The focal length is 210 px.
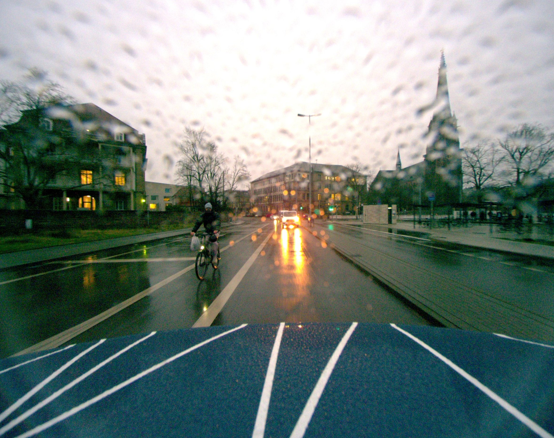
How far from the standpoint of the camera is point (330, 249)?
31.0 feet

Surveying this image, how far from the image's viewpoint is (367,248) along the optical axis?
9.01 metres

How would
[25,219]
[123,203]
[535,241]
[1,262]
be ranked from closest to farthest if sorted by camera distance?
[1,262] < [535,241] < [25,219] < [123,203]

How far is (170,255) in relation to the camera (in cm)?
982

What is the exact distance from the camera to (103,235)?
650 inches

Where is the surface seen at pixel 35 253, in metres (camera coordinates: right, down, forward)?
(-11.04, 1.58, 10.24)

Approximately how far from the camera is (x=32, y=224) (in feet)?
88.1

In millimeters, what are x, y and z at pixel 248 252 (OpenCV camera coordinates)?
(-1281, 1512, 9780)

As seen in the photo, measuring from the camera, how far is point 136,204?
142 feet

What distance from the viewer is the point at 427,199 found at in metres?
16.9

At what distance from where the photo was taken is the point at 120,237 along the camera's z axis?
16008mm

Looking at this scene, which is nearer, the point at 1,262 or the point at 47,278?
the point at 47,278

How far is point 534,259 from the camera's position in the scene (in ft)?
23.4

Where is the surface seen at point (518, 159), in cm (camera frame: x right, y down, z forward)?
(5318, -1298, 4535)

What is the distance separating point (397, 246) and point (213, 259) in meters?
8.87

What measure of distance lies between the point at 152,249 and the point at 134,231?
31.1 ft

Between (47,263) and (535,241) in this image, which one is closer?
(47,263)

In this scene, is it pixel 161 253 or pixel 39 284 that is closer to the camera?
pixel 39 284

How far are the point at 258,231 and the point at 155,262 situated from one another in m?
13.8

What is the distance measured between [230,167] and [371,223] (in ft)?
106

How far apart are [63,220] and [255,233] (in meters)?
26.7

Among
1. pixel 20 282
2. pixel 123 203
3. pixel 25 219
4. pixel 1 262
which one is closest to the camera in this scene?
pixel 20 282

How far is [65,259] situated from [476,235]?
2519 cm
